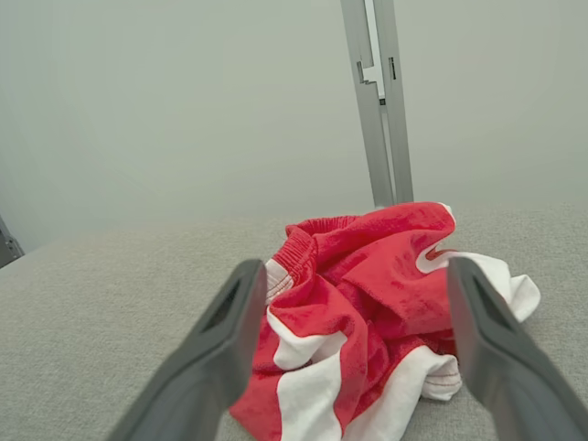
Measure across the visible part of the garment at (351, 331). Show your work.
True size ≈ 18.5 cm
Edge pixels: (252, 436), (456, 222)
Size in pixels = √((456 - 252)² + (436 - 222)²) = 296 px
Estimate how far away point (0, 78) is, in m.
0.959
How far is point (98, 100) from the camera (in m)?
0.922
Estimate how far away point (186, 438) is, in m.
0.068
